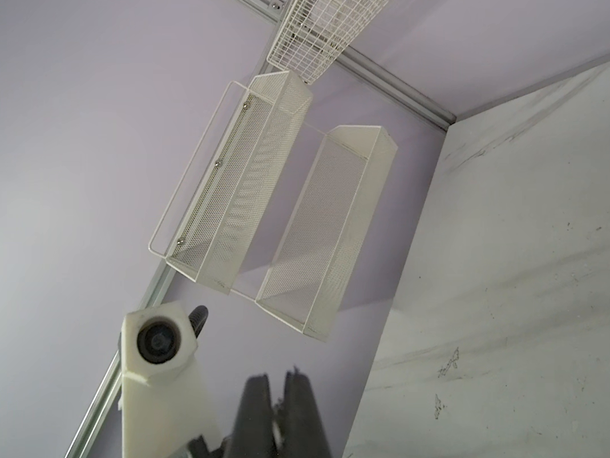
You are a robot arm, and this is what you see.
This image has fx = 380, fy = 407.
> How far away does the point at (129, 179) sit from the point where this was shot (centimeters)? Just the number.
62.2
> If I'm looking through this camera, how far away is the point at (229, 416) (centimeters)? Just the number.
68.0
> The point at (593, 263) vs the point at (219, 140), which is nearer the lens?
point at (593, 263)
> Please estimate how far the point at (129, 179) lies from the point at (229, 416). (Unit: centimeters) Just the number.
40.9
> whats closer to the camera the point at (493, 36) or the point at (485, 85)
point at (493, 36)
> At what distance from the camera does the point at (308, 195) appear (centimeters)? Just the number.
70.8
